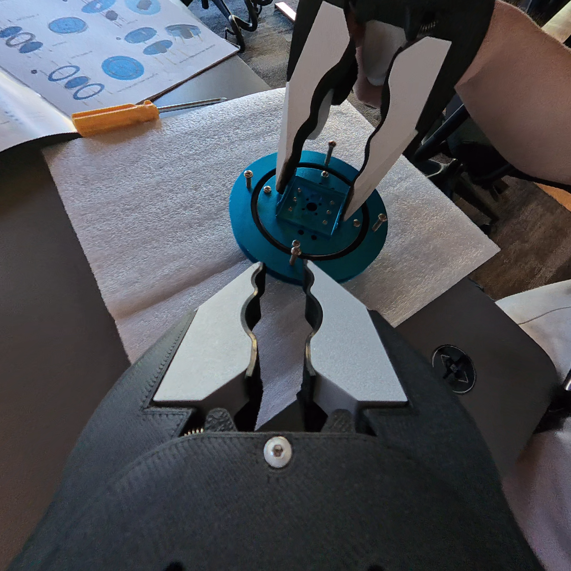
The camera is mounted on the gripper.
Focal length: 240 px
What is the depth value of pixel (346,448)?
51 millimetres.
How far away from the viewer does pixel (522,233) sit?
1219 millimetres.
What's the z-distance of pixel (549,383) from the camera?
183 millimetres.
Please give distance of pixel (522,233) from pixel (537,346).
1467 millimetres.
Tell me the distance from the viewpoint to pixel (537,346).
193 millimetres.
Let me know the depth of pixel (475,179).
762 millimetres.
